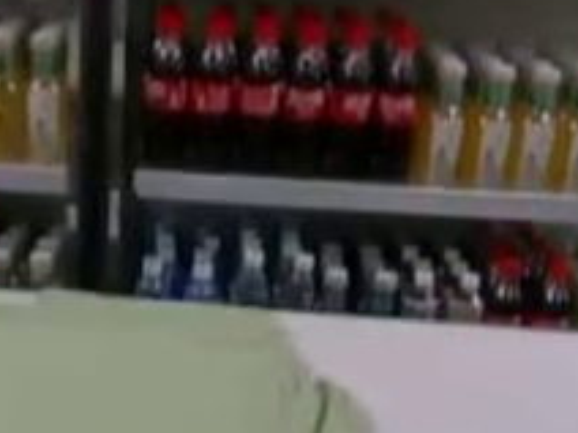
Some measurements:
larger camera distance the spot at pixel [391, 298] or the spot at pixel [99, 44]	the spot at pixel [391, 298]
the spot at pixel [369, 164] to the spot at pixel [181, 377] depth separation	2.8 ft
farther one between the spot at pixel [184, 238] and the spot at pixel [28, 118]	the spot at pixel [184, 238]
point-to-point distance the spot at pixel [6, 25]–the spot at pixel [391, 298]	2.5 ft
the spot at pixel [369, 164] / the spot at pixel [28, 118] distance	1.8 ft
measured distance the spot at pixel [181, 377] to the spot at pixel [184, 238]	3.4 ft
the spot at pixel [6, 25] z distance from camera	4.8 ft
